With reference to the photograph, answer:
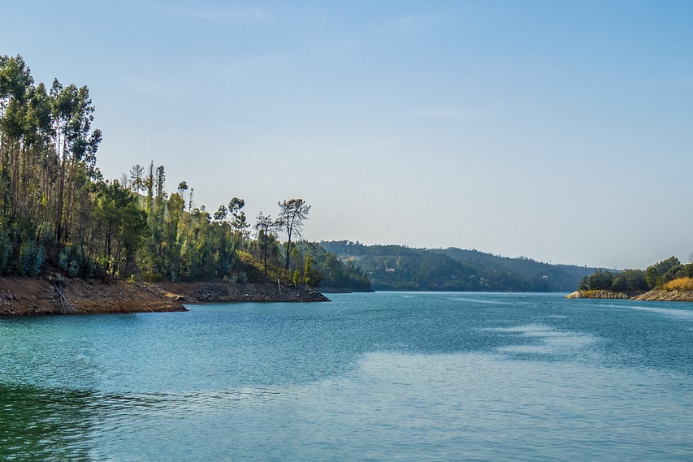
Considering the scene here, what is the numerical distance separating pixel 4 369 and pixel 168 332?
86.6 ft

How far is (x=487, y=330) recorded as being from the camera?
75.5 metres

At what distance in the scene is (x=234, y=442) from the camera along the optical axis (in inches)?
808

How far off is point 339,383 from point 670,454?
1670 centimetres

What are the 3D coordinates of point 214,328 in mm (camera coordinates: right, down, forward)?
(-12577, 9327, 67836)

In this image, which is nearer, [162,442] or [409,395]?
[162,442]

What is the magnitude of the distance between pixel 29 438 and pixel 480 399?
16.7 m

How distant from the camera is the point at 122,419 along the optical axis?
23.6 meters

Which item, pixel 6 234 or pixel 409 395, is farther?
pixel 6 234

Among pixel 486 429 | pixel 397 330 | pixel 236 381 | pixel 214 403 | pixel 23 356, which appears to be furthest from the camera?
pixel 397 330

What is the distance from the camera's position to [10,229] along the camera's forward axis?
81696 mm

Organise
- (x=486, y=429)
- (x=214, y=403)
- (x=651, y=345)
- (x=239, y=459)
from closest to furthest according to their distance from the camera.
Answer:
(x=239, y=459) → (x=486, y=429) → (x=214, y=403) → (x=651, y=345)

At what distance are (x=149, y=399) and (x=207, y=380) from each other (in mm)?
5699

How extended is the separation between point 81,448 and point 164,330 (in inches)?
1785

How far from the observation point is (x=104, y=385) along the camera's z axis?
101ft

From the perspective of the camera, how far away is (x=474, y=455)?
746 inches

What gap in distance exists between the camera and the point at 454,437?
21.4 meters

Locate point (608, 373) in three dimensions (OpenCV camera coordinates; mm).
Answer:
(14438, 7891, 37919)

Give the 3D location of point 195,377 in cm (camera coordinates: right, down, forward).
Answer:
(-720, 705, 3408)

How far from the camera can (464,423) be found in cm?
2358

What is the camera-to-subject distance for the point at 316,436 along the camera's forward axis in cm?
2142

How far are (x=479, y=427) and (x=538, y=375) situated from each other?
15.3 metres

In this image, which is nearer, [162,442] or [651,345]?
[162,442]
